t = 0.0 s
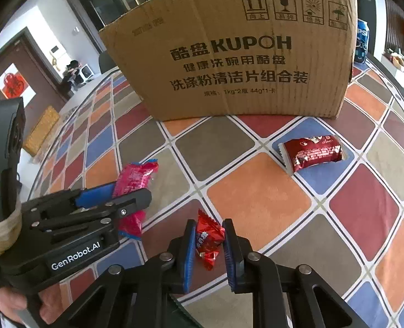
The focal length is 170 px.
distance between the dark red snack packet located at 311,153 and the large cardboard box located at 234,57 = 103mm
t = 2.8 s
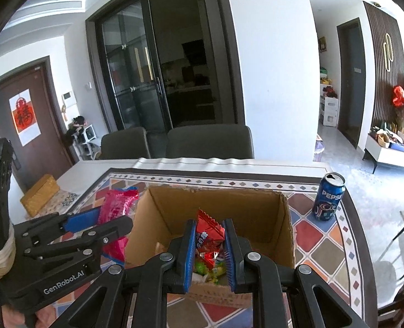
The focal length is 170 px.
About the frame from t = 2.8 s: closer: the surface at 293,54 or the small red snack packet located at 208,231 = The small red snack packet located at 208,231
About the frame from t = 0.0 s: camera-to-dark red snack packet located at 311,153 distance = 117mm
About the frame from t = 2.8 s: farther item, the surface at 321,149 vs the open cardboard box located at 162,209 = The surface at 321,149
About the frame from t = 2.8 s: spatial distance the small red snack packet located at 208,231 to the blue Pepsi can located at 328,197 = 316mm
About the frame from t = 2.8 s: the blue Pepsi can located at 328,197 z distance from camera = 282mm
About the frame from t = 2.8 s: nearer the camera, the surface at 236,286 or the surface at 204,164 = The surface at 236,286
